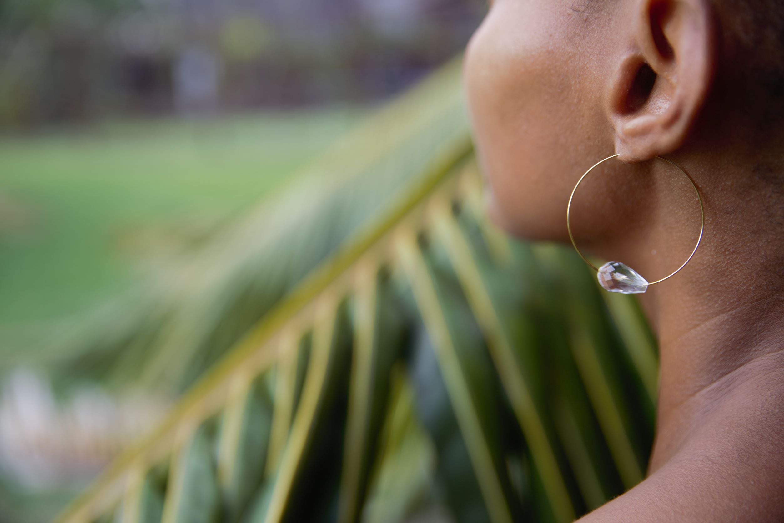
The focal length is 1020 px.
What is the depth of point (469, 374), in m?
0.45
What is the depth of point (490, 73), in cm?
36.5
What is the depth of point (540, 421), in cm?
44.6
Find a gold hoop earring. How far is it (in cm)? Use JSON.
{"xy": [618, 269], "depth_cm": 35.2}
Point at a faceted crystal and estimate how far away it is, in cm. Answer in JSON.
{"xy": [621, 278], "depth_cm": 35.1}
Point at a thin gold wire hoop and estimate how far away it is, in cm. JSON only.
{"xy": [671, 164], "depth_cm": 33.2}
